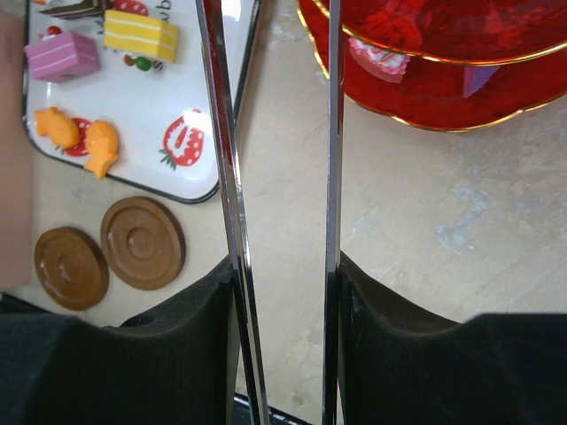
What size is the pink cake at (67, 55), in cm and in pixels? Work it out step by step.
Physical size ≈ 7.4 cm
Edge pixels: (29, 68), (96, 47)
Apparent size = √((96 - 29)² + (68 - 47)²) = 70 px
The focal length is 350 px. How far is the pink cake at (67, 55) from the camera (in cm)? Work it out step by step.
Depth = focal length × physical size / apparent size = 350 × 7.4 / 70 = 37.0 cm
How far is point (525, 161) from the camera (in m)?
0.275
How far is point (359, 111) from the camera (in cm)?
30.5
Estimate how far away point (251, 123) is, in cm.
33.6
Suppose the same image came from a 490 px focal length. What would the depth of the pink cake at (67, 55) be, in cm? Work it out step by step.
Depth = focal length × physical size / apparent size = 490 × 7.4 / 70 = 51.8 cm
